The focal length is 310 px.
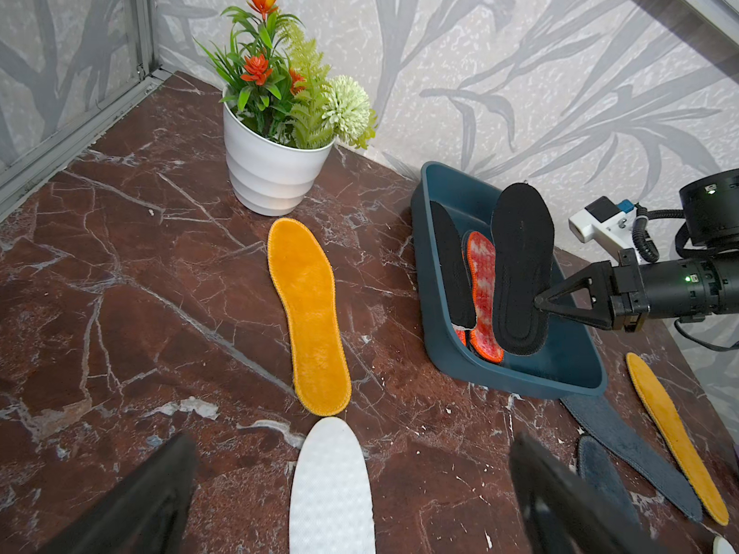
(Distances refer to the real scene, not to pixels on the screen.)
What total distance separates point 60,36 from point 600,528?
606 millimetres

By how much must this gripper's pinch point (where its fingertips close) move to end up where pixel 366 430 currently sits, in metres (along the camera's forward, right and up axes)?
(0.215, 0.001, -0.094)

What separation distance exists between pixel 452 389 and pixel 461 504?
10.9 cm

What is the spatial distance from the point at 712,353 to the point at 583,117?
1.865ft

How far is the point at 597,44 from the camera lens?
487 millimetres

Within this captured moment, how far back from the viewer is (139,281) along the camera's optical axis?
29.2cm

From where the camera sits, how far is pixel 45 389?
221 millimetres

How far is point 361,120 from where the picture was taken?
0.345m

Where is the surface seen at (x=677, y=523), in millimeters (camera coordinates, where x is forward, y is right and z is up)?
(425, 399, -301)

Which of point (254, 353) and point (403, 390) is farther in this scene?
point (403, 390)

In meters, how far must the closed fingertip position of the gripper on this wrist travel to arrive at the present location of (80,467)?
0.242

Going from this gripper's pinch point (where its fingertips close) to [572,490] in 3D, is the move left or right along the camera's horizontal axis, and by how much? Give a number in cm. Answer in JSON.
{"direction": "right", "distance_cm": 5.0}

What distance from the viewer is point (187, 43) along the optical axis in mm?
495

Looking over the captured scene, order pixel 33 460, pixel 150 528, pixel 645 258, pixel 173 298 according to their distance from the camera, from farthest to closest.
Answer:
pixel 645 258, pixel 173 298, pixel 33 460, pixel 150 528

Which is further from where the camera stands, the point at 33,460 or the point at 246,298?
the point at 246,298

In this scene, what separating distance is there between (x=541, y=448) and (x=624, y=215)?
0.407 m

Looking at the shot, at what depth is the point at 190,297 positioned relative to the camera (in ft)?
1.002

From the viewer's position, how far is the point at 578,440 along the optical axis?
430 millimetres

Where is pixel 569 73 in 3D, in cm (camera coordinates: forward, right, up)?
(51.6, 32.1, 30.8)

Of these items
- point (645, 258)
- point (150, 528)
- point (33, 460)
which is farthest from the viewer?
point (645, 258)

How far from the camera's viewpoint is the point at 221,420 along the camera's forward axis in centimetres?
26.1

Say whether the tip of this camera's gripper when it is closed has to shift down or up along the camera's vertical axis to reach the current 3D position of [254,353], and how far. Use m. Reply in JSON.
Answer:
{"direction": "down", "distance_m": 0.022}

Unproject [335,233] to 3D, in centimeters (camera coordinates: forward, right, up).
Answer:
(44.4, -5.1, 5.8)

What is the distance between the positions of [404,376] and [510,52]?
0.494 metres

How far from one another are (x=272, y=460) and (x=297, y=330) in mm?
115

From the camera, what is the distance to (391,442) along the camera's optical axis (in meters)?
0.315

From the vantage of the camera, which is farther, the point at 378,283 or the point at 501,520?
the point at 378,283
